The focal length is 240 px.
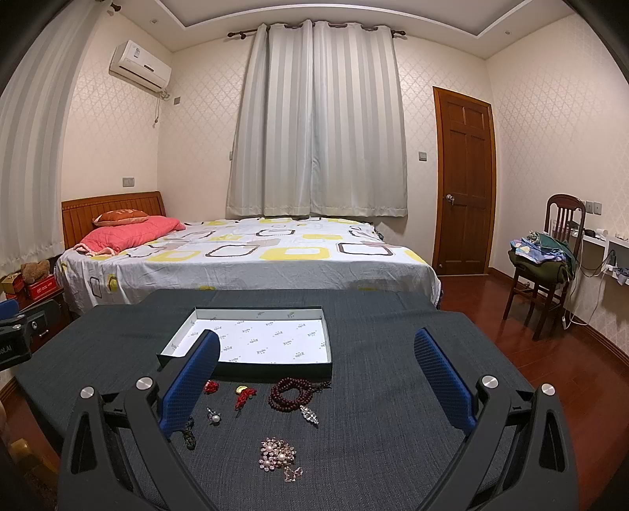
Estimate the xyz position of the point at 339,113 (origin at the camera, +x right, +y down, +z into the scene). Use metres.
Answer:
(0.199, -1.351, 1.869)

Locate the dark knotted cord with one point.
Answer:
[189,432]

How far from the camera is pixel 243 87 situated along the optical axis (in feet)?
6.04

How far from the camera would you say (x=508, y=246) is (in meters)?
2.04

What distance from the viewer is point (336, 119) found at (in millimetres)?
1886

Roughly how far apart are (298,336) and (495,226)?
2.77m

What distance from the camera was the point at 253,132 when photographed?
193.7 centimetres

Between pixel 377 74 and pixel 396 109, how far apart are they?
41.8 centimetres

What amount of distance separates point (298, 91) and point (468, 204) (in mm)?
2034

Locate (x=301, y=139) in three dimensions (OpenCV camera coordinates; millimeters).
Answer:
(-141, -1095, 1932)

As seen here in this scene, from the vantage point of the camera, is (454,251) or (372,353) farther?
(454,251)

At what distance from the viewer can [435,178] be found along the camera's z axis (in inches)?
82.40

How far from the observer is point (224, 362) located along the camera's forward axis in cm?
35.9

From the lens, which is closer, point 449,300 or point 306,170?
point 449,300

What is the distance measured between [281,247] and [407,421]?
0.87 meters

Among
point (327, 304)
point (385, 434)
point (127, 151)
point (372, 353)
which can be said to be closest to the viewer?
point (385, 434)

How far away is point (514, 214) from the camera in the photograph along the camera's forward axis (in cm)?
191.5

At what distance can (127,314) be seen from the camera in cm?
53.9
